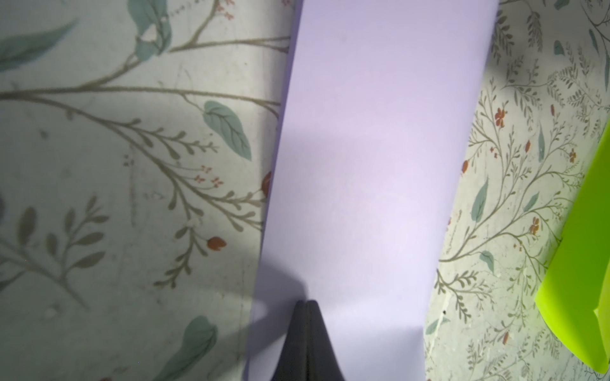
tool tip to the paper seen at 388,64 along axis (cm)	4.1
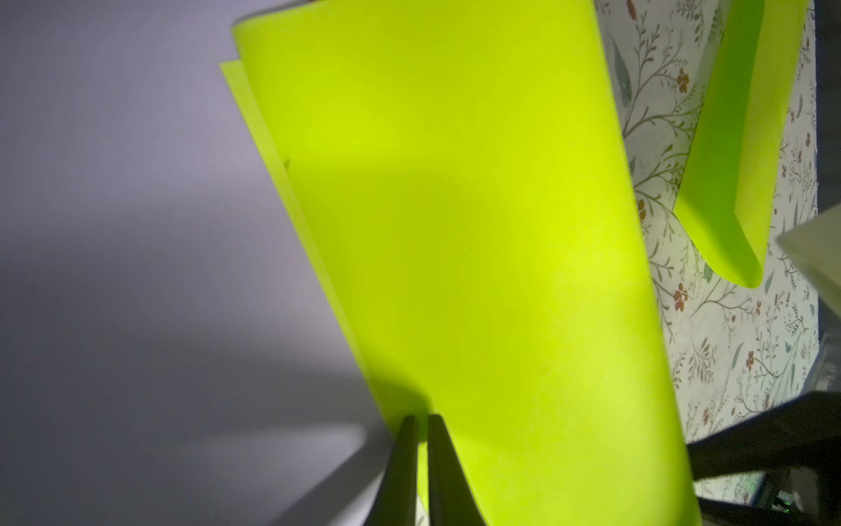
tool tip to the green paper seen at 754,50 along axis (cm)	15.8
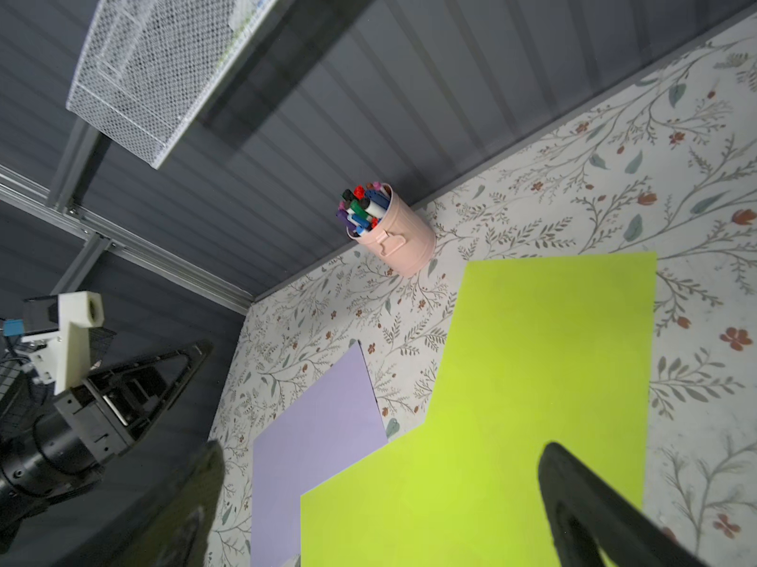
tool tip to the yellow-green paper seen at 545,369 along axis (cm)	19.6
